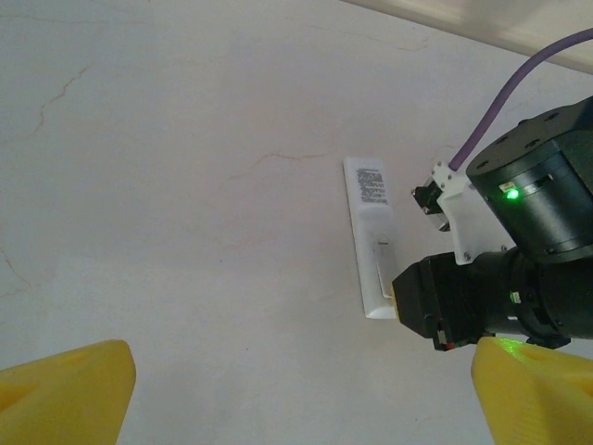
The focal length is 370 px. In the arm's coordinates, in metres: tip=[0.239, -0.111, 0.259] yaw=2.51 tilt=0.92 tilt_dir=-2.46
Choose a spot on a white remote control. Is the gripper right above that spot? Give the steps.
White remote control: at (370, 243)
Going straight down, the gripper lands at: (212, 378)
Error right in the image ~ 0.149 m
Error up in the image ~ 0.130 m
Image right, in the arm's axes = (cos(yaw), sin(yaw)) = (cos(2.51), sin(2.51)) = (-0.807, 0.590)
Image up, in the arm's axes = (-sin(yaw), cos(yaw)) = (-0.590, -0.807)
Move = error right * image right + error up * image up = 0.149 * (-0.807, 0.590) + 0.130 * (-0.590, -0.807) = (-0.197, -0.017) m
Goal = tip + move = (0.239, -0.111) + (-0.197, -0.017) = (0.042, -0.128) m
Distance to move = sqrt((-0.197)**2 + (-0.017)**2) = 0.198 m
Lined up (within 0.02 m)? 0.198 >= 0.02, so no
